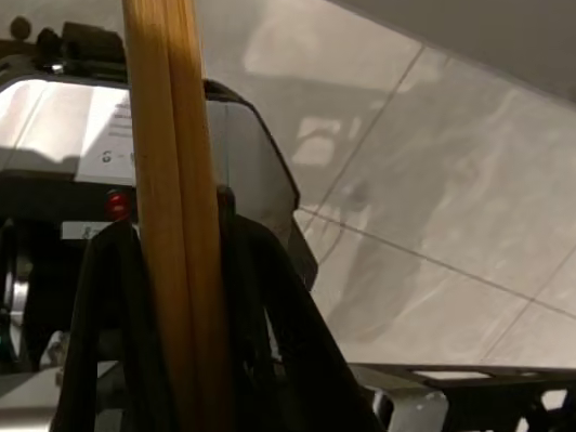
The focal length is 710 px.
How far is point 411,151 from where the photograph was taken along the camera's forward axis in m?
1.188

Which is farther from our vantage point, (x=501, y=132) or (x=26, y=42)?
(x=501, y=132)

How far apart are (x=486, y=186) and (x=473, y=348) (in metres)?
0.381

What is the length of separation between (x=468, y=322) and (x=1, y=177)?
3.461 ft

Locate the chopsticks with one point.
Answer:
(177, 201)

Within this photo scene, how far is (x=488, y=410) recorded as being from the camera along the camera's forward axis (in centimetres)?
59.4

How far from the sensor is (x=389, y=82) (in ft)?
3.624

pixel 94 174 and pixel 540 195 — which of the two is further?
pixel 540 195

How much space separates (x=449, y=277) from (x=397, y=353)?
18.2cm

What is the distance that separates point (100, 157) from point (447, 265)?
33.12 inches

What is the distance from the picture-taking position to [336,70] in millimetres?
1057

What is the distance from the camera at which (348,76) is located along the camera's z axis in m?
1.069

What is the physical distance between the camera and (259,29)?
38.56 inches

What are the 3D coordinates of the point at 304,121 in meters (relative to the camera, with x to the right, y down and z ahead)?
(0.018, -0.134, 1.077)

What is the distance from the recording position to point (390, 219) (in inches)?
48.96

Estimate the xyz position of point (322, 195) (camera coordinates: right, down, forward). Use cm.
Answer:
(4.7, -3.0, 115.6)

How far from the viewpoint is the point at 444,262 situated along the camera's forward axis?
1.351m

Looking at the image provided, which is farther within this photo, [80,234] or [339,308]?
[339,308]
